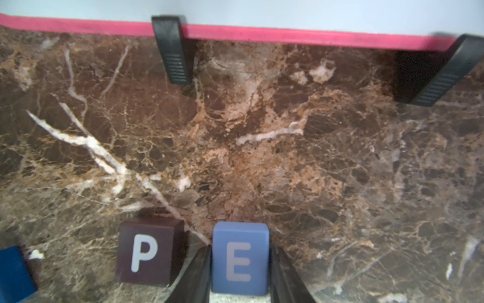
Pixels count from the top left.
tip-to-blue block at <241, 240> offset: 0.0 in right, then 0.5 in up, then 0.1 in back
